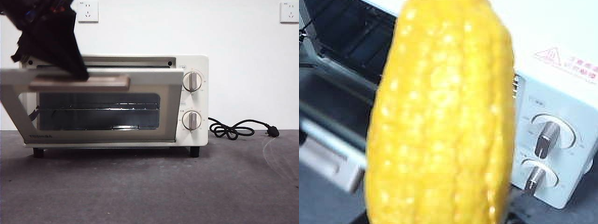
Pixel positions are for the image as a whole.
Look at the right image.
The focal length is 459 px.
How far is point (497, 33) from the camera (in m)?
0.109
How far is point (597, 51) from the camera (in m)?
0.348
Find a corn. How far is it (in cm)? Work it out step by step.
Location: (441, 151)
Edges: (366, 173), (509, 181)
Apparent size = √((509 - 366)² + (181 - 173)²) = 143 px
Real size ≈ 3.4 cm
Distance from the camera = focal length × real size / apparent size = 459 × 3.4 / 143 = 10.9 cm
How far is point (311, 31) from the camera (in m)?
0.538
